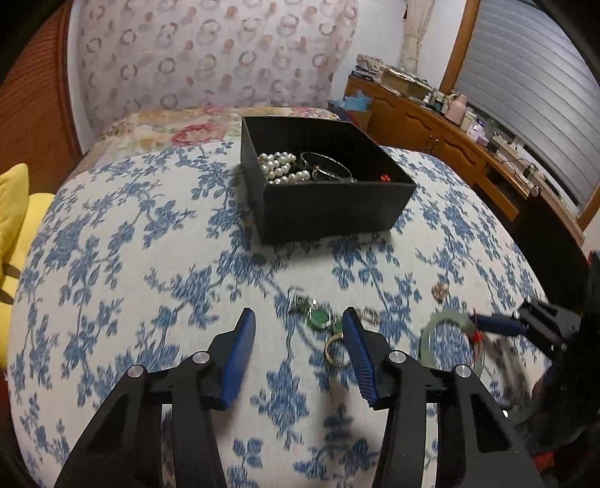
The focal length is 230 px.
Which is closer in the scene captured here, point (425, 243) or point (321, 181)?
point (321, 181)

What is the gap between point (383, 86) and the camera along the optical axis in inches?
54.86

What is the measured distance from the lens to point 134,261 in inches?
5.67

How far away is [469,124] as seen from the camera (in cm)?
104.0

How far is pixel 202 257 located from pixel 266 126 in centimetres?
14.9

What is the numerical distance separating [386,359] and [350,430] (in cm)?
6.9

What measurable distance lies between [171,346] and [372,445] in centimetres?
13.5

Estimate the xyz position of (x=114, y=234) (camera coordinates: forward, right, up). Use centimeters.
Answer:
(15.4, -16.2, 1.9)

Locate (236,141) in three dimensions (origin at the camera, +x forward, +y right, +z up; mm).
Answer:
(272, -84, 152)

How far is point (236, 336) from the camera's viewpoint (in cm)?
9.3

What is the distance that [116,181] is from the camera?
19.4 cm

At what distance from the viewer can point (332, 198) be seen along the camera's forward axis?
0.153 meters

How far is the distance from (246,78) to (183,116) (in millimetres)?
896

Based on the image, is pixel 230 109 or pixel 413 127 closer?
pixel 230 109

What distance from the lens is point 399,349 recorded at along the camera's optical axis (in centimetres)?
14.1

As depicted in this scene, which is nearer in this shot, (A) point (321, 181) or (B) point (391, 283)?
(A) point (321, 181)

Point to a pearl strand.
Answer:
[283,167]

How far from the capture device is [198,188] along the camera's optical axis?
20.4 centimetres
